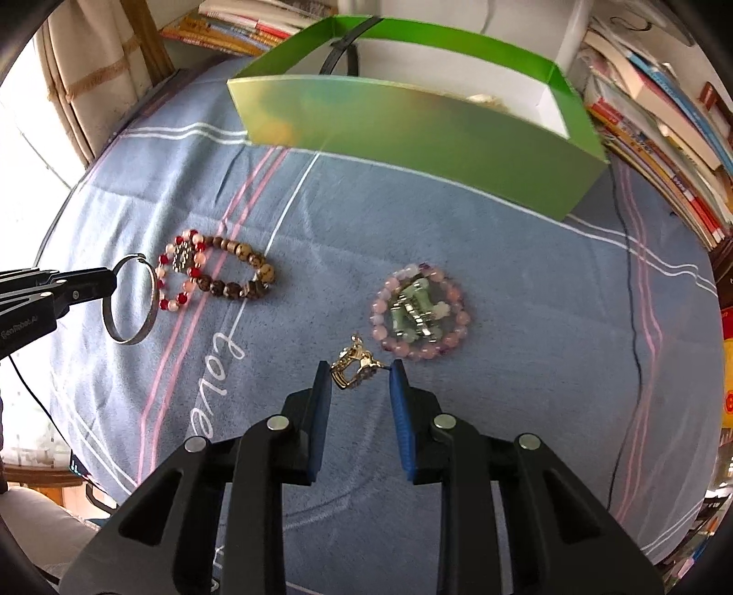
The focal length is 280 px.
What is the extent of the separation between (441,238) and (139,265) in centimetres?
23.6

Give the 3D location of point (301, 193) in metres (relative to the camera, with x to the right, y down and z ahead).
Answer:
(-0.045, -0.076, 0.192)

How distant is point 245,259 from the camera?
6.75 inches

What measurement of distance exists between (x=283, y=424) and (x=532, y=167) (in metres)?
0.198

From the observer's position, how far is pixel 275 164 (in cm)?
20.5

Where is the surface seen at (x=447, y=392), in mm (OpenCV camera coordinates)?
(46, 51, 143)

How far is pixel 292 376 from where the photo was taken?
14.8 cm

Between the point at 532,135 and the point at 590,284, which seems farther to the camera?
the point at 590,284

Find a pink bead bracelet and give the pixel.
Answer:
[419, 316]

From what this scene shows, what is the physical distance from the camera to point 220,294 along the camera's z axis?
0.164m

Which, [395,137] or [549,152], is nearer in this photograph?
[549,152]

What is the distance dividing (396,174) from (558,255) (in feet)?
0.449

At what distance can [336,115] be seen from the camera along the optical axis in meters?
0.166

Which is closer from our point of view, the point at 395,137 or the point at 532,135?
the point at 532,135

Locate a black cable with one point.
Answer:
[629,256]

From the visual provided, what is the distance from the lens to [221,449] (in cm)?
6.9

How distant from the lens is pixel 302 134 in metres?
0.192

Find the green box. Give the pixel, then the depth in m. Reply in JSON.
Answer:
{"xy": [412, 124], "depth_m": 0.155}

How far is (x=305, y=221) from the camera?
18.3cm

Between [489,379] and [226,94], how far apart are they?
406 mm
